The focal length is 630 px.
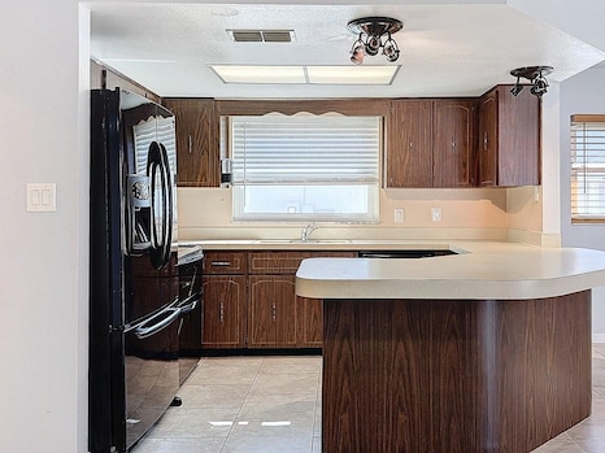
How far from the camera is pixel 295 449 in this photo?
3037 millimetres

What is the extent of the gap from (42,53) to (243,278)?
2.47 m

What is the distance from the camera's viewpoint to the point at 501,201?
5.37 meters

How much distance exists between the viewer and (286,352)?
16.0 ft

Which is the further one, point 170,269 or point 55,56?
point 170,269

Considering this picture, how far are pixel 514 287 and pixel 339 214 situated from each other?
301 cm

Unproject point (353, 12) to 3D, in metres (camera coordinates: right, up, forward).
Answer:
(0.23, 0.94, 2.73)

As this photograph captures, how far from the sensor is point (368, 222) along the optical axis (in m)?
5.42

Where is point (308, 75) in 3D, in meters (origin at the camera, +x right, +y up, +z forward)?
(0.04, 1.03, 4.27)

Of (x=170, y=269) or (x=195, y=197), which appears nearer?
(x=170, y=269)

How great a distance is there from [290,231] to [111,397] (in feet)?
9.00

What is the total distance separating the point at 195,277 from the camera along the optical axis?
4472 millimetres

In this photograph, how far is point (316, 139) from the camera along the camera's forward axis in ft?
17.7

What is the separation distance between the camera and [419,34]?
308 centimetres

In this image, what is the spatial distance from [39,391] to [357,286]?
1410mm

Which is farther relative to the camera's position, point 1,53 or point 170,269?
point 170,269

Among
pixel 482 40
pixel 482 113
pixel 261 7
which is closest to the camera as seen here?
pixel 261 7

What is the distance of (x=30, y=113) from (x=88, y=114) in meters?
0.23

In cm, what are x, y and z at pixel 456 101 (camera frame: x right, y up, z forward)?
(125, 101, 502)

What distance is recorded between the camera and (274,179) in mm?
5420

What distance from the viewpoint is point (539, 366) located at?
3.00 metres

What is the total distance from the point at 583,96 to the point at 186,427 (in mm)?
4045

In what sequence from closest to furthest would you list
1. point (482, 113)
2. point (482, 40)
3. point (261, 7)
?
point (261, 7) < point (482, 40) < point (482, 113)
